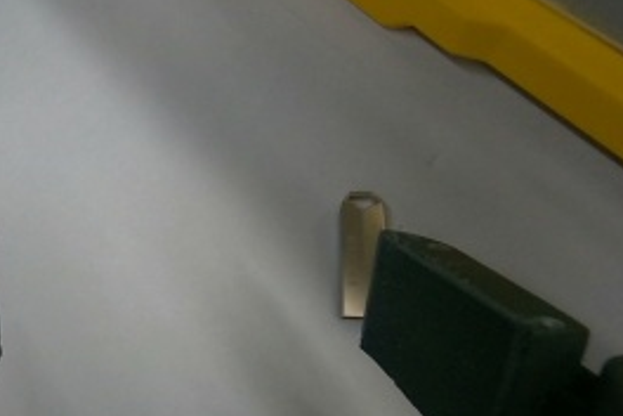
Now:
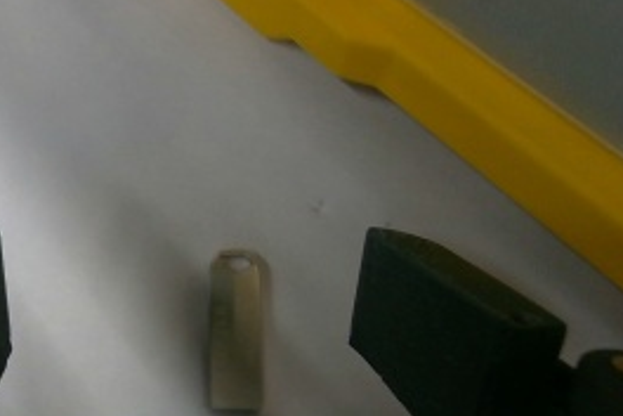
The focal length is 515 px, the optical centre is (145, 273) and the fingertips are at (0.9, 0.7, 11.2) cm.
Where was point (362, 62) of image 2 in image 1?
[476, 39]
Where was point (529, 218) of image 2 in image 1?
out of view
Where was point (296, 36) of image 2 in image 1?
[415, 21]
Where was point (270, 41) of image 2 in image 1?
[388, 30]
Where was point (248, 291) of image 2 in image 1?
[374, 224]
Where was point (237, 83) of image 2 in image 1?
[359, 63]
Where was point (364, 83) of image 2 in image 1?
[475, 59]
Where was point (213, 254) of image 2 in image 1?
[343, 196]
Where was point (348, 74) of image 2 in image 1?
[461, 51]
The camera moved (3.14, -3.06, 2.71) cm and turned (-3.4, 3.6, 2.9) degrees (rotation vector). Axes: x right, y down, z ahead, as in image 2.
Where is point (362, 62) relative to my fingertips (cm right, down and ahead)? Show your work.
Match in image 1: (476, 39)
Lens distortion: small
With the camera's turn undone = (476, 39) rotated by (3.4, -3.6, -2.9) degrees = (428, -5)
Parallax in y = -5 - 62 = -67 px
Pixels from centre = -5 - 273 = -278 px
Depth = (focal length * move down - pixels from centre * move ahead) / parallax = (515 * (-3.06) - (-278) * 2.71) / (-67) = (-1575.9 - (-753.38)) / (-67) = -822.52 / (-67) = 12.3 cm
Right of the camera = (x - centre x) * depth / focal length = (362 - 145) * 12.3 / 515 = 5.2 cm
Down from the camera = (y - centre y) * depth / focal length = (62 - 273) * 12.3 / 515 = -5.0 cm
From the fingertips = (right, down, depth) - fingertips = (5.2, -5.0, 12.3) - (0.9, 0.7, 11.2) = (4.3, -5.7, 1.1) cm
Would closing now pinch that exact spot? no
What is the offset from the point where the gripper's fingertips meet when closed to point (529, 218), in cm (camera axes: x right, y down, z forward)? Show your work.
Match in image 1: out of view, so can't triangulate
Depth ~ 12.3 cm
Right of the camera = (x - centre x) * depth / focal length = (529 - 145) * 12.3 / 515 = 9.2 cm
Down from the camera = (y - centre y) * depth / focal length = (218 - 273) * 12.3 / 515 = -1.3 cm
From the fingertips = (right, down, depth) - fingertips = (9.2, -1.3, 12.3) - (0.9, 0.7, 11.2) = (8.3, -2.0, 1.1) cm
Would closing now pinch that exact spot? no
